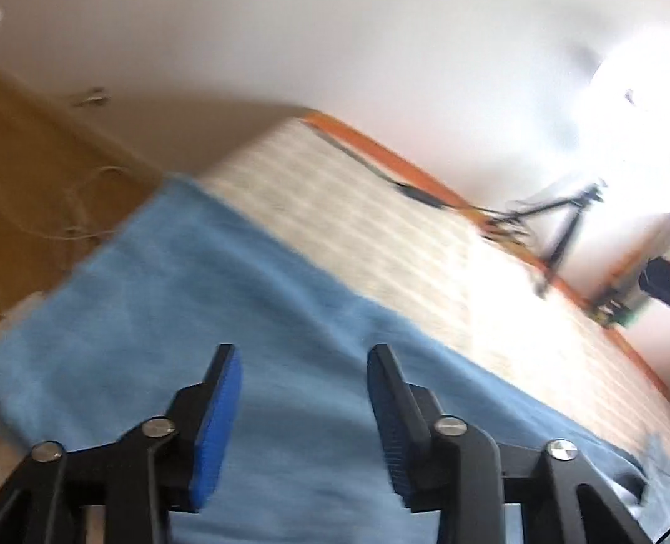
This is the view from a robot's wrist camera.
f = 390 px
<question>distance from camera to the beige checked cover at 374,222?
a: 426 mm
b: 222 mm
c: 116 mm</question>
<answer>a</answer>
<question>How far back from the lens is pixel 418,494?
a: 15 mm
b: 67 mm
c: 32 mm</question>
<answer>b</answer>
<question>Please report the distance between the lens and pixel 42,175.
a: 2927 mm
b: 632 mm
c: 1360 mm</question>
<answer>b</answer>
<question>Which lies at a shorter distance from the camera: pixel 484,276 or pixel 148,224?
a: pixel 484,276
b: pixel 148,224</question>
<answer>b</answer>
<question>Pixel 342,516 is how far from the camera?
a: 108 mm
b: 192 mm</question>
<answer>b</answer>
